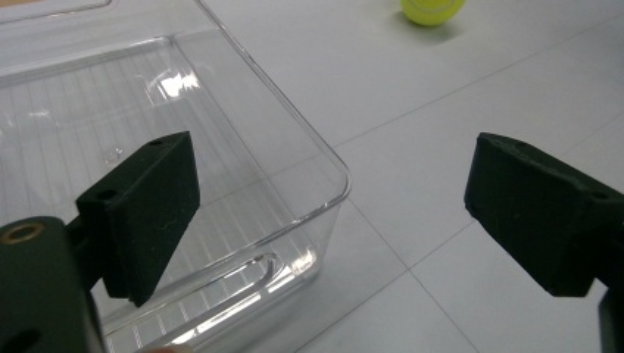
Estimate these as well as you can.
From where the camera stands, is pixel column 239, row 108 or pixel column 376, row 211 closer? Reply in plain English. Pixel column 376, row 211, by the look of it.
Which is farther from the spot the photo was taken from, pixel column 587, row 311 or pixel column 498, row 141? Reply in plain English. The more distant is pixel column 587, row 311.
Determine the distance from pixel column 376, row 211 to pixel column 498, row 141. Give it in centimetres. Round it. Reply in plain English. That's roughly 11cm.
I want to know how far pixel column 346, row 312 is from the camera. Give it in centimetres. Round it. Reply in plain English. Roughly 15cm from the viewpoint.
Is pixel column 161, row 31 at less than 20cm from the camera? no
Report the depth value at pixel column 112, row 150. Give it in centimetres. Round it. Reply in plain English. It's roughly 20cm from the lens.
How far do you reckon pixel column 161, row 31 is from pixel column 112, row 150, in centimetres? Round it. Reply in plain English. I'd say 15cm.
